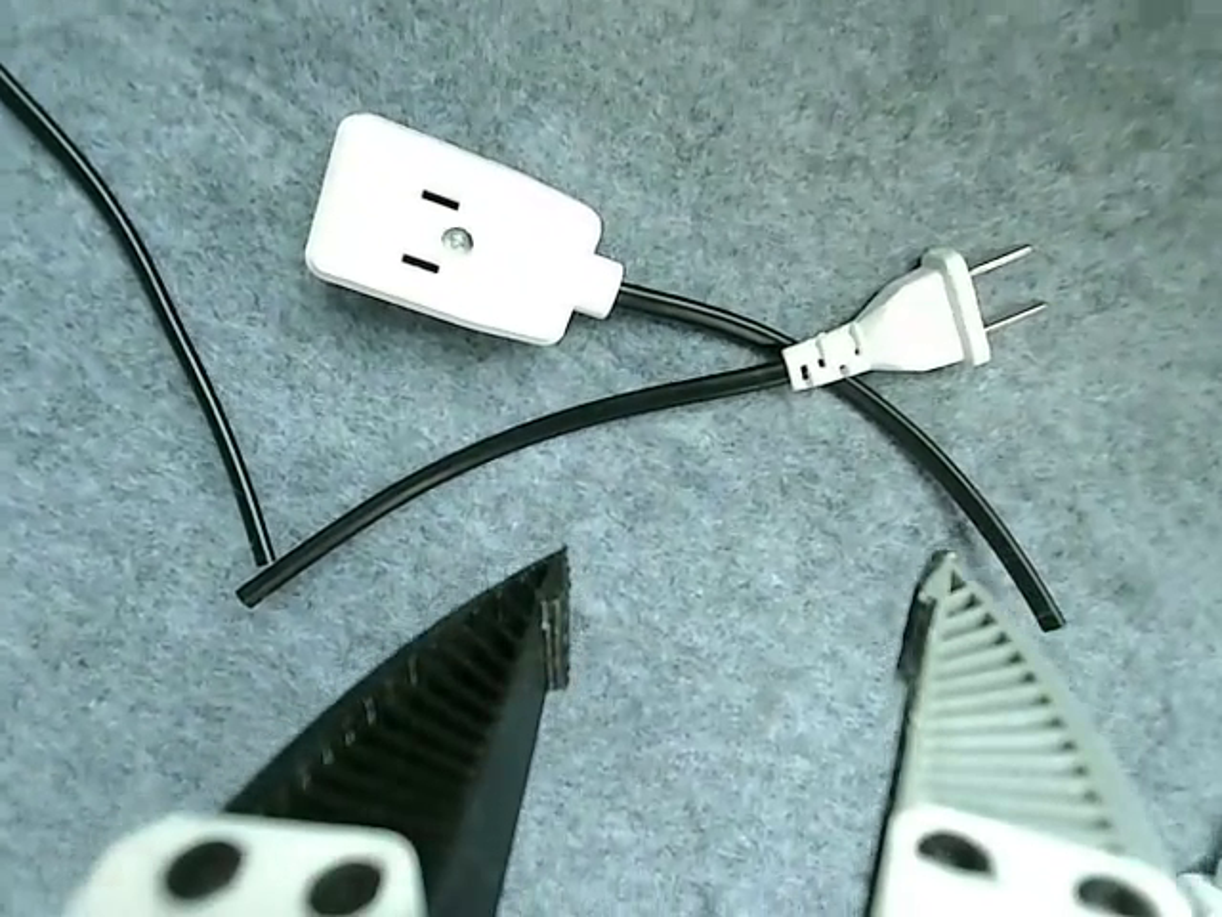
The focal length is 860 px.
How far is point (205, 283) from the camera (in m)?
0.176
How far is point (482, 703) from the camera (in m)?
0.099
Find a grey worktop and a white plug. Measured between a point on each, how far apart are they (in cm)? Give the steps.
Grey worktop: pixel (762, 113), depth ≈ 16.6 cm
White plug: pixel (915, 321), depth ≈ 16.9 cm
Offset in the image plane ≈ 5.0 cm
Depth offset = 16.9 - 16.6 = 0.3 cm
Straight-line distance = √(offset in the image plane² + depth offset²) = √(5.0² + 0.3²) = 5.0 cm
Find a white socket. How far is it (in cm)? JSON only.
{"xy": [459, 230], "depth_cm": 15.3}
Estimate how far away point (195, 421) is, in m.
0.187
